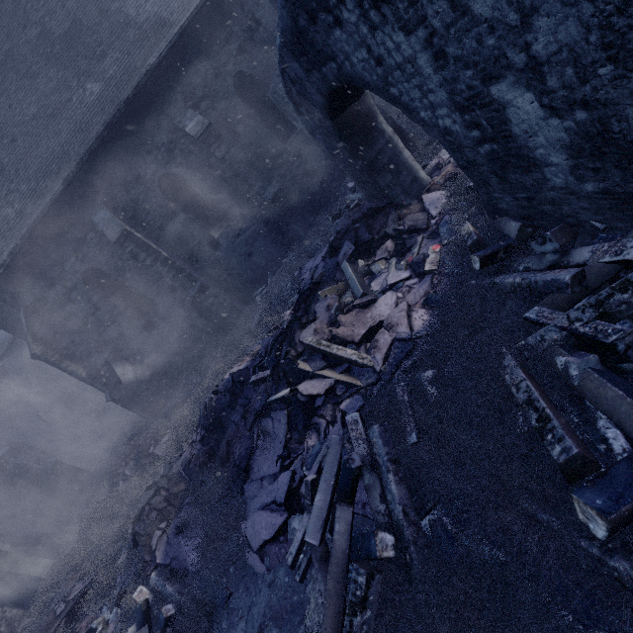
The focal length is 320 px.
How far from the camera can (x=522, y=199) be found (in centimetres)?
352

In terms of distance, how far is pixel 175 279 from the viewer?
433 inches

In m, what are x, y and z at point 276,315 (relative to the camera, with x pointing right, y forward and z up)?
(-1.12, 8.85, 0.04)

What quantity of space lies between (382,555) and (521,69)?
13.3 feet

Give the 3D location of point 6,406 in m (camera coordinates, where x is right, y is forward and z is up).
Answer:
(-16.82, 17.17, -4.91)

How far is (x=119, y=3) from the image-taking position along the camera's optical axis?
34.0 feet

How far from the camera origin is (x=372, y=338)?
5527 millimetres

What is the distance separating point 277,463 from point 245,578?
1502mm

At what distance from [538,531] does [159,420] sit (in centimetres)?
1150

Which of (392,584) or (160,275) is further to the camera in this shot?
(160,275)

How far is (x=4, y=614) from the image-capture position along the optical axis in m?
10.7

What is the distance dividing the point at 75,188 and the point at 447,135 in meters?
11.9

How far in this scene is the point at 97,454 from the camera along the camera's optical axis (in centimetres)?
1858

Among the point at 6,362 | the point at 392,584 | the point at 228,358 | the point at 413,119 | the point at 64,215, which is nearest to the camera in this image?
the point at 392,584

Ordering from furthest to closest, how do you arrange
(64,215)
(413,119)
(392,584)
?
1. (64,215)
2. (413,119)
3. (392,584)

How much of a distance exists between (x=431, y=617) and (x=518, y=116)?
4.05 metres

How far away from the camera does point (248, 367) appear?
7762 millimetres

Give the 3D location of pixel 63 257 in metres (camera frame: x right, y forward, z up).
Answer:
(-8.75, 10.95, 2.04)

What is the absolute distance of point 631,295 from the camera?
96.7 inches

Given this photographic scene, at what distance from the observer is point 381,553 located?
2.73 metres

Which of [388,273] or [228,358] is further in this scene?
[228,358]

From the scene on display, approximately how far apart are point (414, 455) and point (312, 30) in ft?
16.6

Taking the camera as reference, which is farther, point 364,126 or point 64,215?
point 64,215
